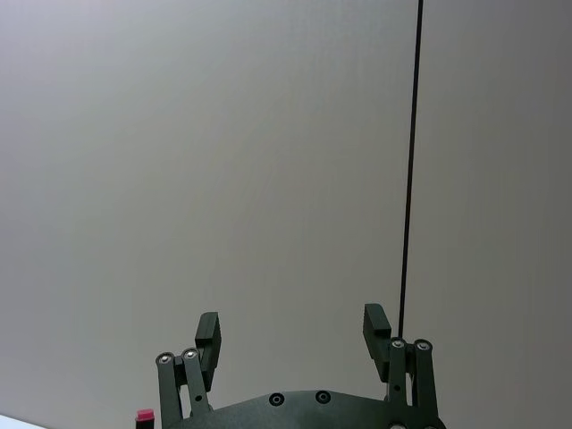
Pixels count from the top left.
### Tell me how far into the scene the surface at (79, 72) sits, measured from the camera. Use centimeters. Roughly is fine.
47

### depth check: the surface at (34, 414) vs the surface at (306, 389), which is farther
surface at (34, 414)

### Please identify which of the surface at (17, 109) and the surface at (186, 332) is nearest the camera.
surface at (186, 332)

